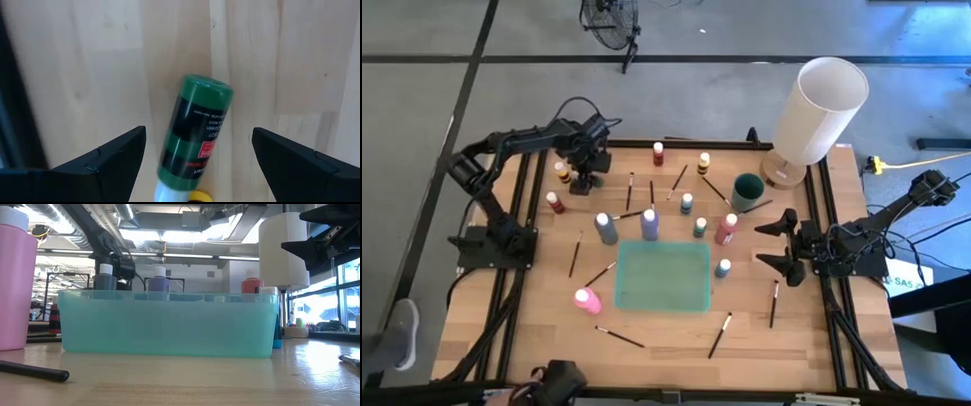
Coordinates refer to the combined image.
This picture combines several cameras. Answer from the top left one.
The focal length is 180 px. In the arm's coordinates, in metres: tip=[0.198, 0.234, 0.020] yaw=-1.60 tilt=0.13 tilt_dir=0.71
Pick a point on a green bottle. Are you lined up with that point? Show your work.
Green bottle: at (195, 137)
Where the gripper would land: (198, 134)
Gap right in the image ≈ -0.002 m
Gap up in the image ≈ -0.003 m
Image right, in the arm's axes = (cos(yaw), sin(yaw)) = (cos(-1.60), sin(-1.60)) = (-0.029, -1.000)
Image up, in the arm's axes = (-sin(yaw), cos(yaw)) = (1.000, -0.029)
Move = gap right × image right + gap up × image up = -0.002 × (-0.029, -1.000) + (-0.003) × (1.000, -0.029) = (-0.003, 0.002) m
New position = tip + move = (0.198, 0.234) + (-0.003, 0.002) = (0.195, 0.236) m
Distance to move = √((-0.003)² + 0.002²) = 0.004 m
Lined up (within 0.02 m)? 0.004 < 0.02, so yes
